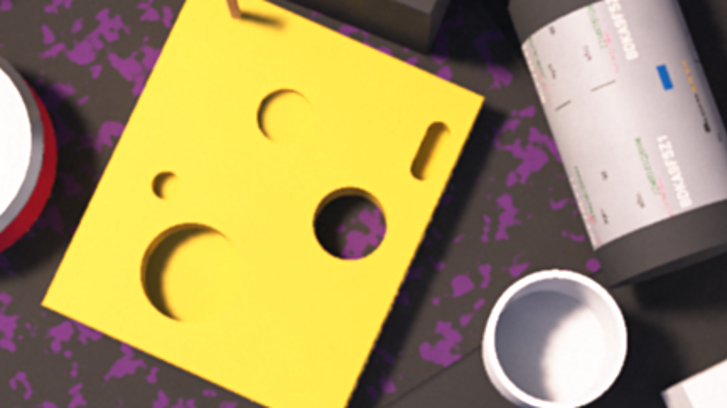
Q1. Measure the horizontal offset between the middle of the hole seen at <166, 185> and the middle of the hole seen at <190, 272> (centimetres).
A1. Approx. 3.5 cm

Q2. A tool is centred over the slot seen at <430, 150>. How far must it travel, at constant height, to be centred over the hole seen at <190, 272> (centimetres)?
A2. Approx. 10.2 cm

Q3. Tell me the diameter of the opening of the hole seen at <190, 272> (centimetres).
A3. Approx. 3.8 cm

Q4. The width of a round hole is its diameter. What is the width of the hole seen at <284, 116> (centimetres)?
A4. Approx. 2.2 cm

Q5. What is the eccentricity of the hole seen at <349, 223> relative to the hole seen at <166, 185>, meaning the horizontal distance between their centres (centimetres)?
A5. Approx. 7.1 cm

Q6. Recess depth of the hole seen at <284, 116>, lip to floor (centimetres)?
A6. Approx. 0.5 cm

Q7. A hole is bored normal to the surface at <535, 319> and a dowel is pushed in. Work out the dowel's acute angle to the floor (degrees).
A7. Approx. 90°

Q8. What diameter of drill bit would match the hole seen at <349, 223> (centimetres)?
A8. Approx. 2.9 cm

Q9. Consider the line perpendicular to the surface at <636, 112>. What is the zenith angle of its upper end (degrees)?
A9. Approx. 8°

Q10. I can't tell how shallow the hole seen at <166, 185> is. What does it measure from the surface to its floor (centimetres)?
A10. Approx. 0.7 cm

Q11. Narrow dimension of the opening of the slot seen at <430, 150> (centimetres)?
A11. Approx. 0.9 cm

